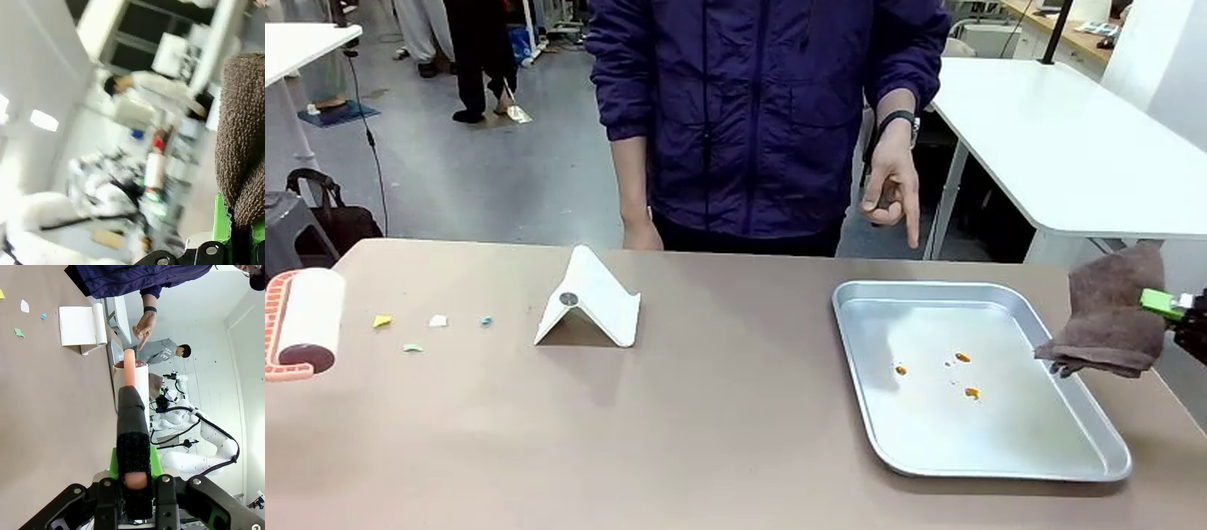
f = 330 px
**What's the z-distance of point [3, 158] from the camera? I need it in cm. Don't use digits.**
three hundred sixty centimetres

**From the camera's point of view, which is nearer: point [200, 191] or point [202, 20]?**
point [200, 191]

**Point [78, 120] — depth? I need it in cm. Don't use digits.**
six hundred nine centimetres

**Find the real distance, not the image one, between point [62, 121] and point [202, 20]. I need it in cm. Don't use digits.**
three hundred thirty-nine centimetres

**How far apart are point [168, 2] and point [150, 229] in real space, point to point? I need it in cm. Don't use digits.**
five hundred seven centimetres

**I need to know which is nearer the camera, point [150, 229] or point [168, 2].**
point [150, 229]

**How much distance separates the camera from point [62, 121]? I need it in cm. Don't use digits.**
five hundred fifty centimetres

